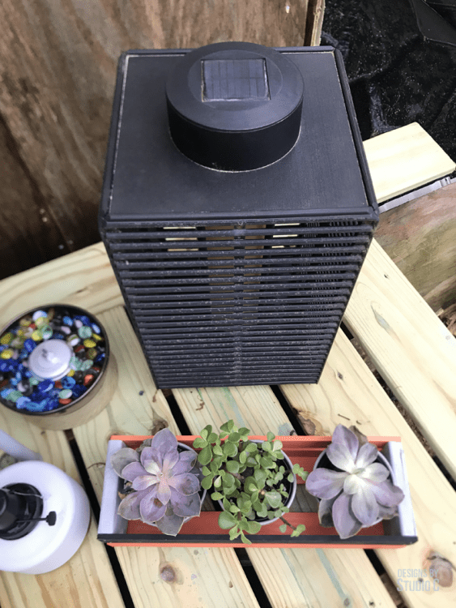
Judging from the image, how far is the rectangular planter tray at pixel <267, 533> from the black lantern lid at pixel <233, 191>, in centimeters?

28.6 centimeters

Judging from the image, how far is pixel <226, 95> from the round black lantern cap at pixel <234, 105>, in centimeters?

1.0 centimeters

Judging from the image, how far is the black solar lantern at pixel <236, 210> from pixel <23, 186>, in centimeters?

34.5 centimeters

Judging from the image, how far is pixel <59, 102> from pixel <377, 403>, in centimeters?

42.3 centimeters

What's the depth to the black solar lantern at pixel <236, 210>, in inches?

16.0 inches

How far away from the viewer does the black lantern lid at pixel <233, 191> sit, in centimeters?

41.4 centimeters

